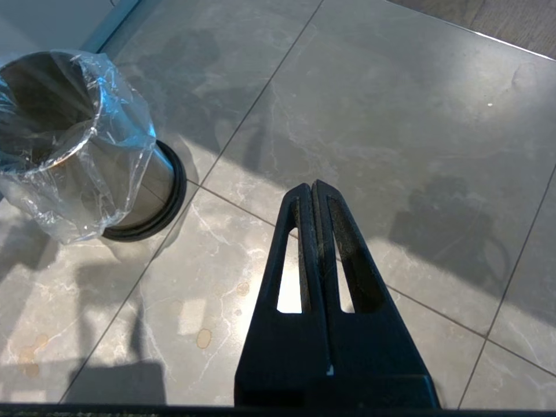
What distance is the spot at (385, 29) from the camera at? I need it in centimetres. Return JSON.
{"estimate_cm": 81.3}
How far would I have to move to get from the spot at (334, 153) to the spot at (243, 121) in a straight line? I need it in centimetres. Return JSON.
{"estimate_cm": 20.1}
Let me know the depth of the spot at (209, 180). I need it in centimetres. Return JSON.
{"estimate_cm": 75.0}
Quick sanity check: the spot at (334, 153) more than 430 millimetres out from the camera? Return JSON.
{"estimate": true}
